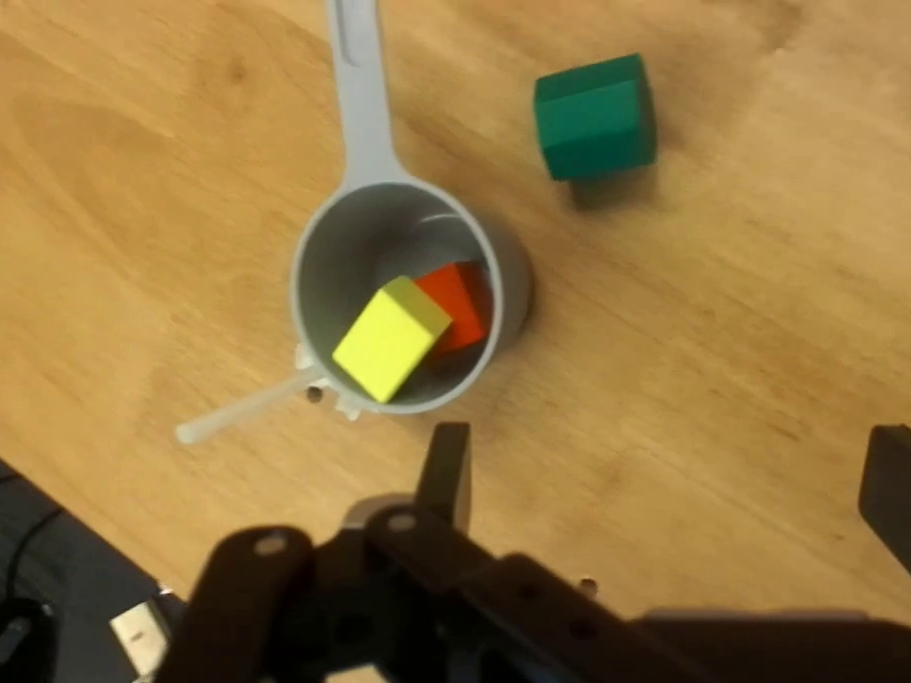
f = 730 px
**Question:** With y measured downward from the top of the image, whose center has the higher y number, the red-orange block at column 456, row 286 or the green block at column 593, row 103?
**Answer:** the red-orange block

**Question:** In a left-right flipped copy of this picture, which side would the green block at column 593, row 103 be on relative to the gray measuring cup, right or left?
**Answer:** left

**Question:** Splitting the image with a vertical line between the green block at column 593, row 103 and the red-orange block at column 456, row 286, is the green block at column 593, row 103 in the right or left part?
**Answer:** right

